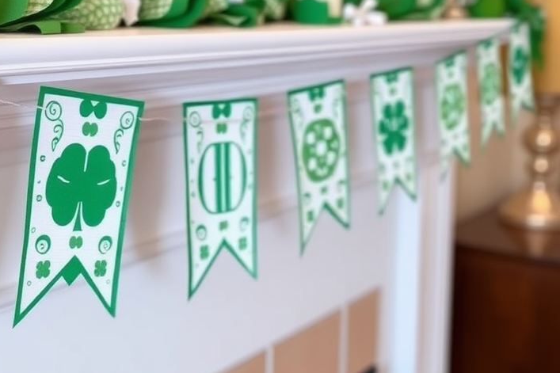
the green shamrock pennant flag at x=78, y=193 actual length	19.3 centimeters
the white pennant banner at x=221, y=183 end-to-end length	19.0 centimeters
the white pennant banner at x=221, y=183 depth	129.4 centimeters
camera-to-green shamrock pennant flag at x=78, y=193 distance	108.8 centimeters
the white pennant banner at x=221, y=183 / the green shamrock pennant flag at x=78, y=193 distance	24.0 centimeters
